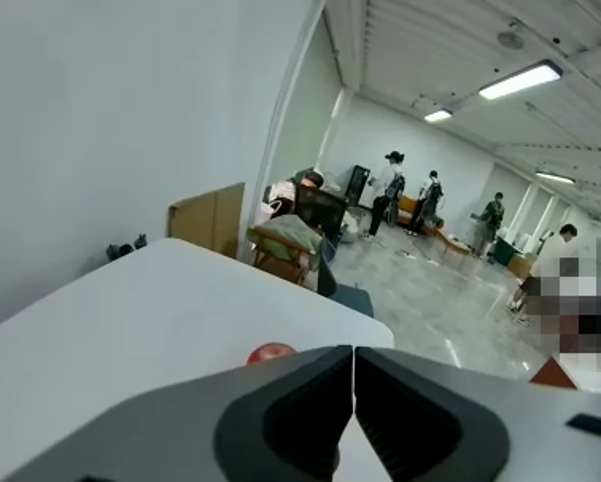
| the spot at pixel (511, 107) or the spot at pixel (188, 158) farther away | spot at pixel (511, 107) |
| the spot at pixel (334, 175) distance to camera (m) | 4.94 |
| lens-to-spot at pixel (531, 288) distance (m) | 2.58 |
